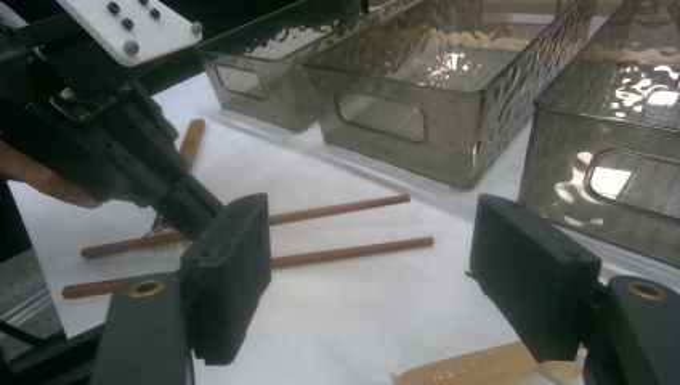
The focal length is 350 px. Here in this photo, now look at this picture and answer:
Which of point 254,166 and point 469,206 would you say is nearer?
point 469,206

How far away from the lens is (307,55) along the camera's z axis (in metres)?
0.324

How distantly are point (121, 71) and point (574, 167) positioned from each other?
0.230m

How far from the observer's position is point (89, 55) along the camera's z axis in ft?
0.484

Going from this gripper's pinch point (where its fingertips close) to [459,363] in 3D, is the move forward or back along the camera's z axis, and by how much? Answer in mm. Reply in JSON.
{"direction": "forward", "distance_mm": 38}

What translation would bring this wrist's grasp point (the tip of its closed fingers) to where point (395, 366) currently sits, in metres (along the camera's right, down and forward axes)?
(0.018, 0.078, 0.057)

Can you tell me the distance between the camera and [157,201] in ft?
0.662

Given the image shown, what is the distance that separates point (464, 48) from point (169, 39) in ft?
1.258

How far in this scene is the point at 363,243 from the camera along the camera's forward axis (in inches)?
9.15

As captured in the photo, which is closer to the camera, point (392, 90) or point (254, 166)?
point (392, 90)

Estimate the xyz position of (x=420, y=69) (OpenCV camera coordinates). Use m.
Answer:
(0.097, -0.146, 0.413)

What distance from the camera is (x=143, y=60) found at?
147 millimetres

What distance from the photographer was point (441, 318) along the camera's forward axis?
0.184 m

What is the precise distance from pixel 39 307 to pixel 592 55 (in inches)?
57.41

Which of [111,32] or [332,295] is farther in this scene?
[332,295]

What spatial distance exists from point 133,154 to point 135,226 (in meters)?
0.106

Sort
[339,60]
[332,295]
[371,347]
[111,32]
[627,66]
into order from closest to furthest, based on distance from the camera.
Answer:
[111,32]
[371,347]
[332,295]
[339,60]
[627,66]

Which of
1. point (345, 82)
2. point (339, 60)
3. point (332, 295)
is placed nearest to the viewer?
point (332, 295)

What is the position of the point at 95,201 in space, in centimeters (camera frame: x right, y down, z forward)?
(-13.1, 0.5, 18.5)

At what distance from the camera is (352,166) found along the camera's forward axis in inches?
11.75

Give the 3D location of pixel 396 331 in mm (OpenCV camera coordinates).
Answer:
(30, 73, 183)

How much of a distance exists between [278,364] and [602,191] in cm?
19.2

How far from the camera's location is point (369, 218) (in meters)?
0.249

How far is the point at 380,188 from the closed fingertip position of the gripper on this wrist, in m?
0.161

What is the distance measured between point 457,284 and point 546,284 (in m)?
0.132

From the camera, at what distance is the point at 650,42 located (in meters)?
0.328

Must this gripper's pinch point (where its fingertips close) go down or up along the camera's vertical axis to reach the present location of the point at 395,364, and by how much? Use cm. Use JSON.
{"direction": "down", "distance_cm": 7.8}
